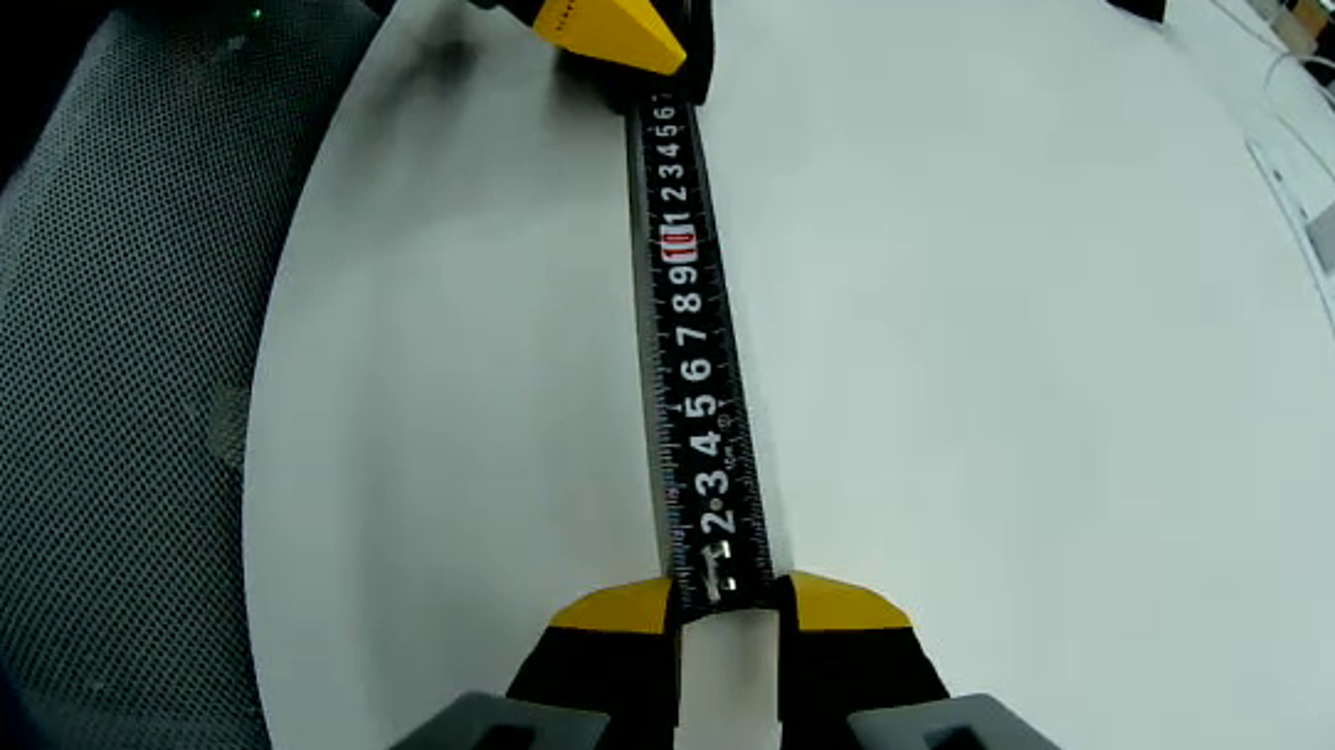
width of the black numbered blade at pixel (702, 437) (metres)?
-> 0.022 m
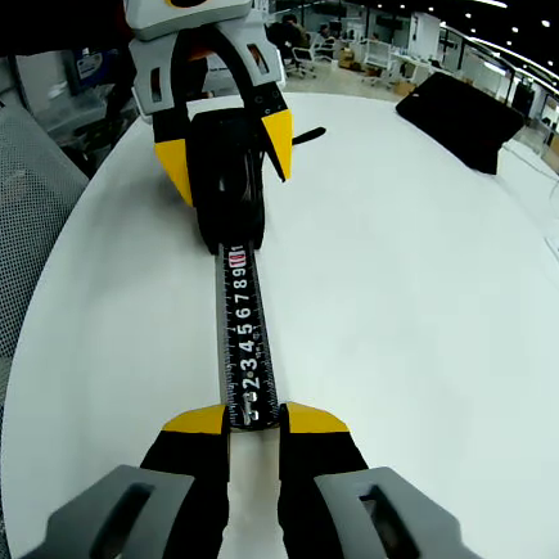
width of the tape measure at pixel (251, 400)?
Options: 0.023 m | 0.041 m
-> 0.023 m
